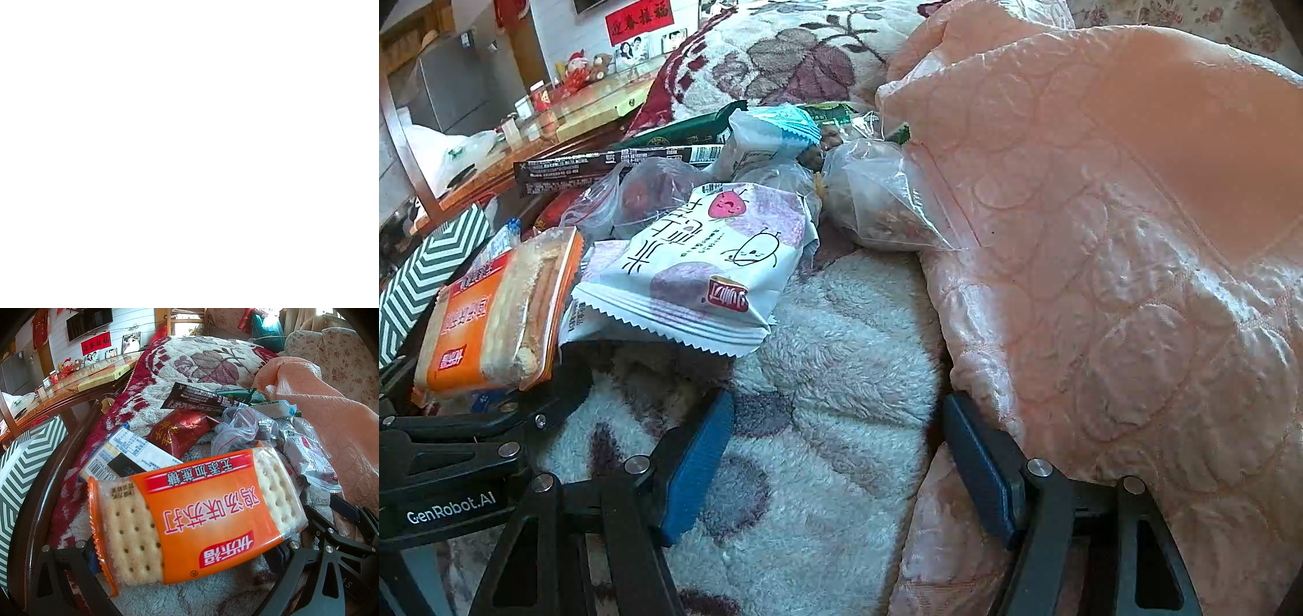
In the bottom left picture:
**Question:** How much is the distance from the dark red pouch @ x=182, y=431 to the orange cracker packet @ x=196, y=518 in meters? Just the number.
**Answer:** 0.081

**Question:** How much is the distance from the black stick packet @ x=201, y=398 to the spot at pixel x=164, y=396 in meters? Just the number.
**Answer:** 0.146

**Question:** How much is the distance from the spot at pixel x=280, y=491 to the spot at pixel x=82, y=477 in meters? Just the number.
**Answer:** 0.139

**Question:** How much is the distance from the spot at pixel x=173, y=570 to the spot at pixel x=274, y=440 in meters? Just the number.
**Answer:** 0.137

